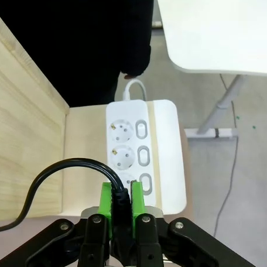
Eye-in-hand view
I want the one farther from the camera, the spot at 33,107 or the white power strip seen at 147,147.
white power strip seen at 147,147
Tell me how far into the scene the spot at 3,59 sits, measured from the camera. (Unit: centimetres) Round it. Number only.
19
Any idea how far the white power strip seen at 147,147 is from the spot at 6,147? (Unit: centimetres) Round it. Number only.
20
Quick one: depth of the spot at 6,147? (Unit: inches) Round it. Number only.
8
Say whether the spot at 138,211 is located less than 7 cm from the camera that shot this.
no
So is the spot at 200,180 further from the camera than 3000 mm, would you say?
no
